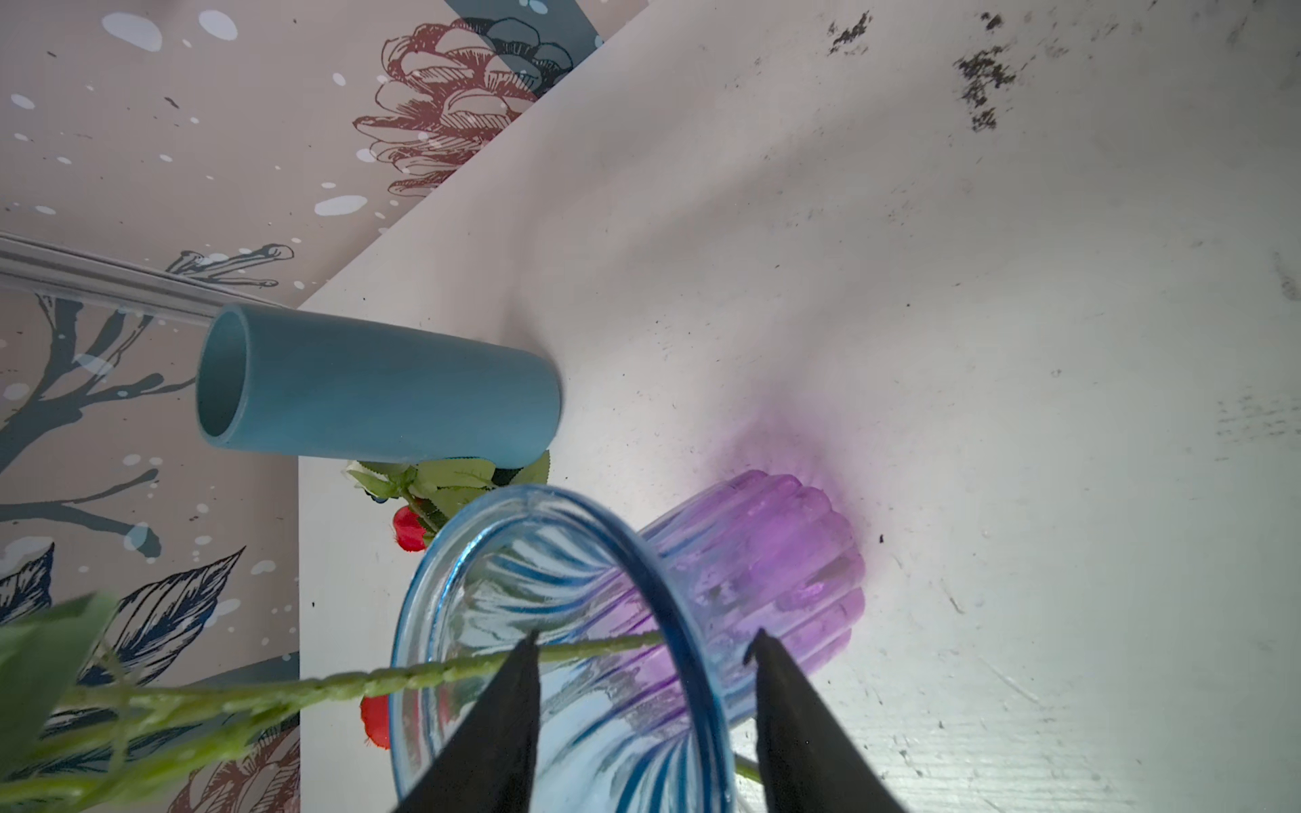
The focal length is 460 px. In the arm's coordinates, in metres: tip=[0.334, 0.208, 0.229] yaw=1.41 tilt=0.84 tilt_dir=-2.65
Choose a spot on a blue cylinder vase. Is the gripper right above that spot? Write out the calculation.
Blue cylinder vase: at (314, 385)
Spot straight below the gripper: (842, 545)
Error right in the picture ≈ -0.220 m
Error up in the picture ≈ 0.082 m
Picture right, in the arm's axes = (cos(yaw), sin(yaw)) = (cos(1.41), sin(1.41)) = (0.160, 0.987)
Picture up, in the arm's axes = (-sin(yaw), cos(yaw)) = (-0.987, 0.160)
Move = error right × picture right + error up × picture up = -0.220 × (0.160, 0.987) + 0.082 × (-0.987, 0.160) = (-0.116, -0.204) m
Target = tip + move = (0.334, 0.208) + (-0.116, -0.204) = (0.218, 0.004) m
Length of the move = √((-0.116)² + (-0.204)²) = 0.235 m
Lined up (within 0.02 m)? 0.235 ≥ 0.02, so no
